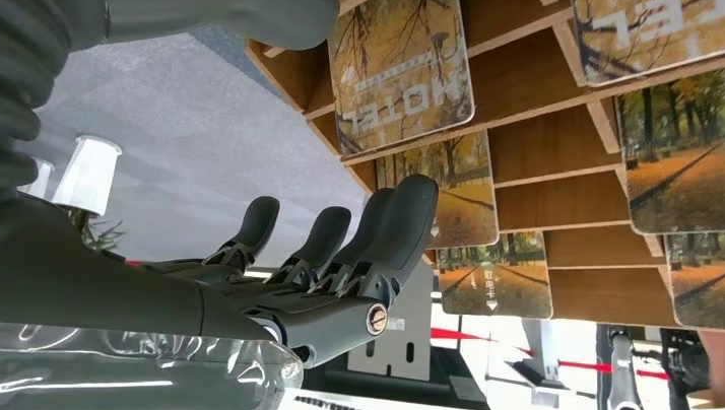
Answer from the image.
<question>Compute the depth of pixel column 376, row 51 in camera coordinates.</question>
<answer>13.0 centimetres</answer>
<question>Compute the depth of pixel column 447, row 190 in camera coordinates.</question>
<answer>15.7 centimetres</answer>
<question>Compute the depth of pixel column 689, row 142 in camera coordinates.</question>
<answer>11.0 centimetres</answer>
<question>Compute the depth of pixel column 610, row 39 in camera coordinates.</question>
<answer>9.0 centimetres</answer>
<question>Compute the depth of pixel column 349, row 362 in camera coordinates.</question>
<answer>102.2 centimetres</answer>
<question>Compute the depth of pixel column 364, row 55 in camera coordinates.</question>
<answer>13.3 centimetres</answer>
